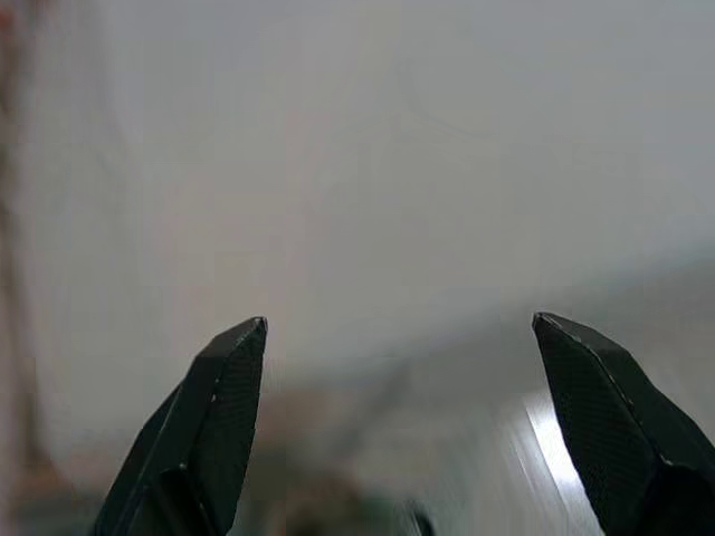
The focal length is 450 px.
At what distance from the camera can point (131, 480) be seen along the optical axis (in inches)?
2.60

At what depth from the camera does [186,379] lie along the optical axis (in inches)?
3.23

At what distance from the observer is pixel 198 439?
0.232ft

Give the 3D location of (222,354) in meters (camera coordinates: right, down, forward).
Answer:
(-0.026, 0.018, 0.088)

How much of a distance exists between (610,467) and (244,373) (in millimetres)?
71

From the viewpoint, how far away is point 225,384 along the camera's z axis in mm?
83

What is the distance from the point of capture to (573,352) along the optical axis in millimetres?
94

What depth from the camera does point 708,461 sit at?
6.5cm

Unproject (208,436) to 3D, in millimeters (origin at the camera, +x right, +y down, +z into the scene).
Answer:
(-25, 29, 74)

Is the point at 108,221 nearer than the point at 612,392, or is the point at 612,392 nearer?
the point at 612,392

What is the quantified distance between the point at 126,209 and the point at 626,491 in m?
0.295

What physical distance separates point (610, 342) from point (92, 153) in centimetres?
33.2

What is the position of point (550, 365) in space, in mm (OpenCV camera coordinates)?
(46, 25, 108)

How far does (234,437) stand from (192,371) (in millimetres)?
15

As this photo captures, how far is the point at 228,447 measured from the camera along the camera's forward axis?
8.2 cm

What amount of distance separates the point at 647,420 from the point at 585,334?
0.027 meters

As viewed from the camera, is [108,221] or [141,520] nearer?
[141,520]

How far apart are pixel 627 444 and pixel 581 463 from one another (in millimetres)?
20

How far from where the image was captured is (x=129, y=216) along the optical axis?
0.930 feet

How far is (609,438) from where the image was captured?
0.258 ft
